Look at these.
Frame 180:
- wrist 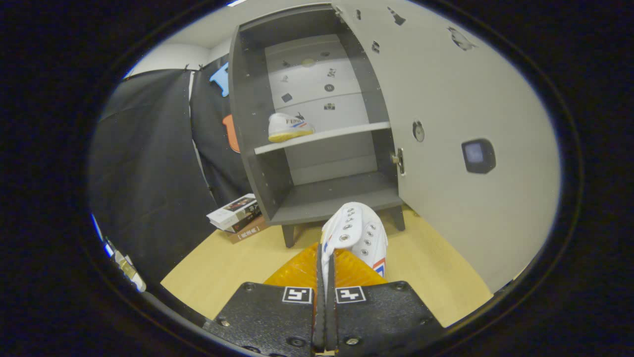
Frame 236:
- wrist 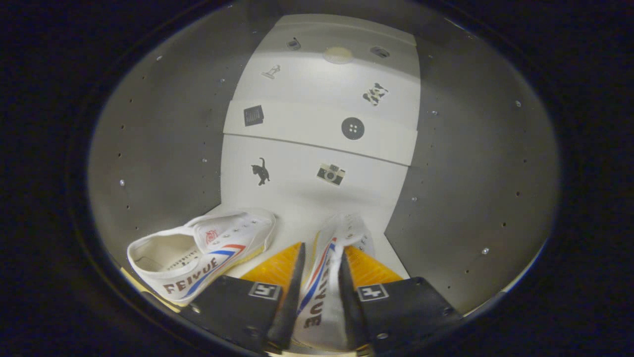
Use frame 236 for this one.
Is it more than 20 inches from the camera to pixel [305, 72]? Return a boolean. false
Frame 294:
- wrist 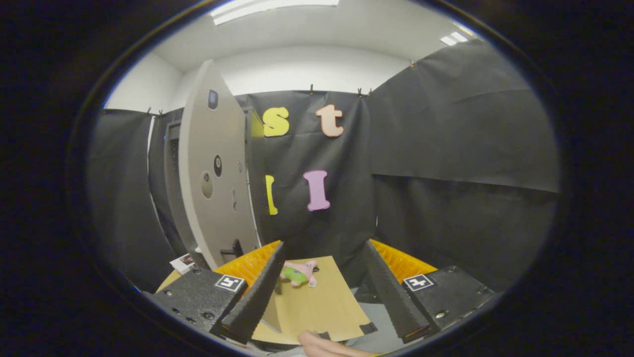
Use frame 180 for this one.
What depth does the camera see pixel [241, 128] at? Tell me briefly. Looks like 12.5 inches.
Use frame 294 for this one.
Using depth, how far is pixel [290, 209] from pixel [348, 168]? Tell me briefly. Estimated: 20.6 inches.
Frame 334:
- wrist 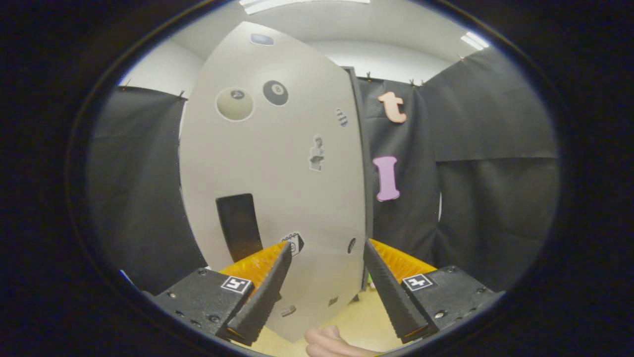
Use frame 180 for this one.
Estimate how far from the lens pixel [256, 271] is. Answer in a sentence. That's 13.8 inches.
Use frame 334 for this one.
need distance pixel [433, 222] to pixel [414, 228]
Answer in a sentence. It's about 6.8 inches.
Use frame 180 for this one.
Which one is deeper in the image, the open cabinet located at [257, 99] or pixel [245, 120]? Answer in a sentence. The open cabinet located at [257, 99] is further away.
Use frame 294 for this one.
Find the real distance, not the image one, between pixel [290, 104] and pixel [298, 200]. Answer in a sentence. They're about 30.7 inches apart.
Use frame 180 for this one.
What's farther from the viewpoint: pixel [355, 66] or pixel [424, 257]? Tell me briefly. Pixel [355, 66], I'd say.
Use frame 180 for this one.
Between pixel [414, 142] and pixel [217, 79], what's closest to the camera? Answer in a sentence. I'd say pixel [414, 142].
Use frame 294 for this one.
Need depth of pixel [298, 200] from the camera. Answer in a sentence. I'd say 42.2 inches.
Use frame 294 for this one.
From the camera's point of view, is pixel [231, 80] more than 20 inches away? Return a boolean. true
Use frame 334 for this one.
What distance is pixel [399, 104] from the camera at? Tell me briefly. 34.9 inches.
